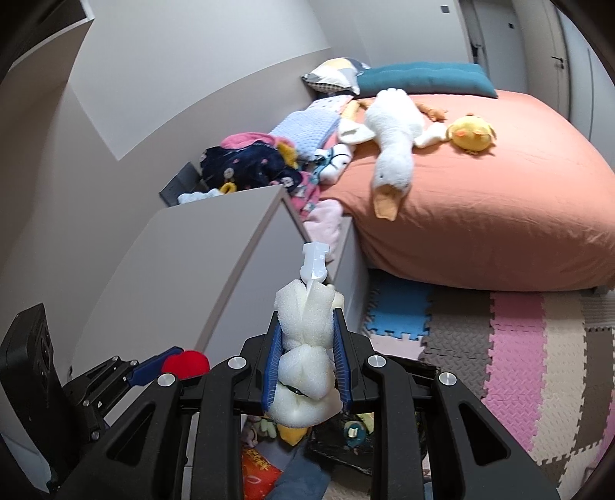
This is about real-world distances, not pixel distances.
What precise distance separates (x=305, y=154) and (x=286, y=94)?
2.578 feet

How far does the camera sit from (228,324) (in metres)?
0.306

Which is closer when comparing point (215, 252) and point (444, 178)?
point (215, 252)

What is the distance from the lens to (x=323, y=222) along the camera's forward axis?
0.722 m

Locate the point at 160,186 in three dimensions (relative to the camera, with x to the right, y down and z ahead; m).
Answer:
(-0.481, -0.235, 0.637)

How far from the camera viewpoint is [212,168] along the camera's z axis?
68.5cm

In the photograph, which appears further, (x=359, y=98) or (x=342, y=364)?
(x=359, y=98)

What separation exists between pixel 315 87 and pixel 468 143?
49.47 inches

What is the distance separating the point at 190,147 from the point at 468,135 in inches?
41.72

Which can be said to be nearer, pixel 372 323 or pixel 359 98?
pixel 372 323

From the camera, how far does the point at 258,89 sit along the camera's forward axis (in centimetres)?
98.7

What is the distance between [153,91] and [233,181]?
1.573ft

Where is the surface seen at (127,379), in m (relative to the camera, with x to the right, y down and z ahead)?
(-0.147, 0.098, 0.130)

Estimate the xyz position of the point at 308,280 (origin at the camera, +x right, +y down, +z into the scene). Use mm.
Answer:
(1, 13, 132)

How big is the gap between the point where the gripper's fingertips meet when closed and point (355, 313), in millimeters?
772

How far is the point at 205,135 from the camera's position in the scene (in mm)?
768

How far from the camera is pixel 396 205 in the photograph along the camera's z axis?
2.204 feet

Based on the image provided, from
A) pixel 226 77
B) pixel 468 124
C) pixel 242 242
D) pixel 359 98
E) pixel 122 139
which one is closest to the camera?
pixel 242 242

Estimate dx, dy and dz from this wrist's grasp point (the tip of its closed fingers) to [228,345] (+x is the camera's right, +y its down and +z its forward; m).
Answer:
(-0.114, 0.086, 0.176)

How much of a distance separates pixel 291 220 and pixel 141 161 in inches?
21.75

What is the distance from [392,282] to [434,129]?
72.0 centimetres

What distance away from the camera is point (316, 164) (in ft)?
2.712

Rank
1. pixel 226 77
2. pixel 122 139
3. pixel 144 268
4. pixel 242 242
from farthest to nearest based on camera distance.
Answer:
pixel 226 77
pixel 122 139
pixel 144 268
pixel 242 242

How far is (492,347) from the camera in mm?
658

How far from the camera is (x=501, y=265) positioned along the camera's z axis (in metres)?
0.651

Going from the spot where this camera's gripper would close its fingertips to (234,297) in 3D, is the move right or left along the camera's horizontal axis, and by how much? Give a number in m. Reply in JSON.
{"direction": "left", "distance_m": 0.104}

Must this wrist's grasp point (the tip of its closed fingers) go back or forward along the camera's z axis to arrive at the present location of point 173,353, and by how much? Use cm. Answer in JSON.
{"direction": "forward", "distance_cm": 3.1}
